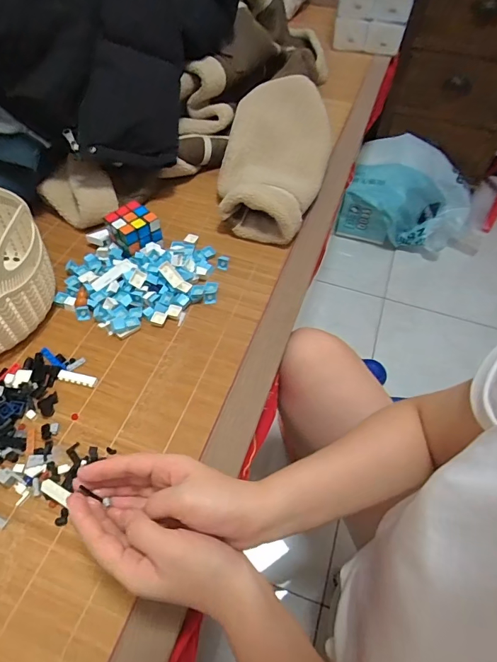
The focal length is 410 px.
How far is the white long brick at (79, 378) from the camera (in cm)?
49.8
